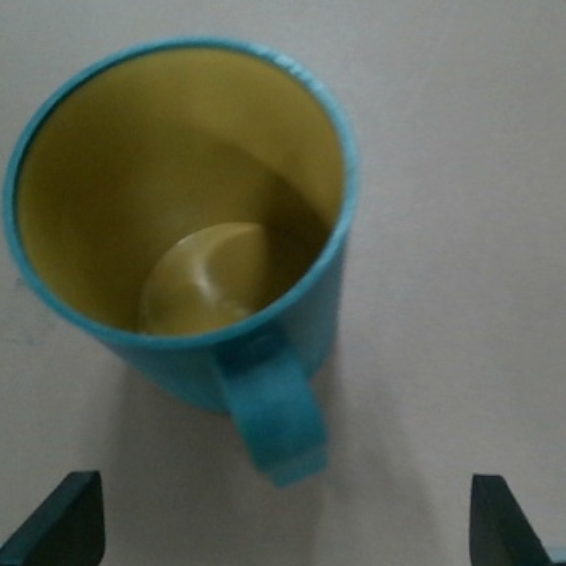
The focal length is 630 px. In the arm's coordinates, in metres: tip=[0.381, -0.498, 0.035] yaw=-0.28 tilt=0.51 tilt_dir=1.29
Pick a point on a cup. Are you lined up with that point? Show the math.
Cup: pixel (184, 203)
Spot straight below the gripper: (295, 520)
Offset right in the image ≈ -0.040 m
Offset up in the image ≈ 0.105 m
Image right, in the arm's axes = (cos(yaw), sin(yaw)) = (cos(-0.28), sin(-0.28)) = (0.961, -0.276)
Image up, in the arm's axes = (-sin(yaw), cos(yaw)) = (0.276, 0.961)
Move = offset right × image right + offset up × image up = -0.040 × (0.961, -0.276) + 0.105 × (0.276, 0.961) = (-0.009, 0.112) m
Target = tip + move = (0.381, -0.498) + (-0.009, 0.112) = (0.372, -0.386) m
Distance to move = √((-0.009)² + 0.112²) = 0.112 m
Lined up (within 0.02 m)? 0.112 ≥ 0.02, so no
